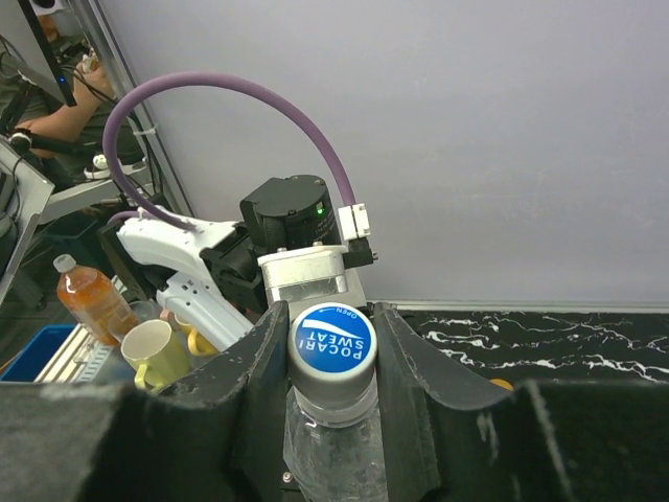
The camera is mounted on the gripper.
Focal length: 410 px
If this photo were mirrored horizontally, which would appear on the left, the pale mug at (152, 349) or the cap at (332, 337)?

The cap

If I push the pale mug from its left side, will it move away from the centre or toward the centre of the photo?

Toward the centre

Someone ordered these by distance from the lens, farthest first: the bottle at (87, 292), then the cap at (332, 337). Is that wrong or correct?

Correct

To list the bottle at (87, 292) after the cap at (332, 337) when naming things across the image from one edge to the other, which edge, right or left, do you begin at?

Right

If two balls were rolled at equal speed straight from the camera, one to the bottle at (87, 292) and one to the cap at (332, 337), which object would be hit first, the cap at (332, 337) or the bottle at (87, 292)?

The cap

